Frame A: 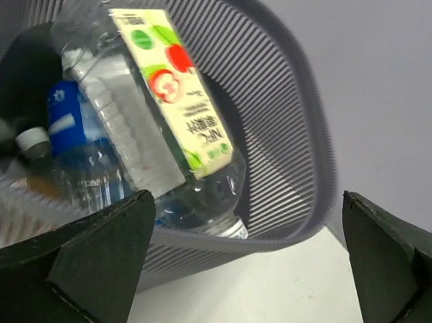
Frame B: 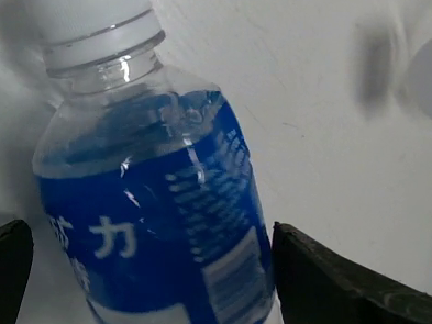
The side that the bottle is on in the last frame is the left.
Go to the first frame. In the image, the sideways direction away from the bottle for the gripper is right.
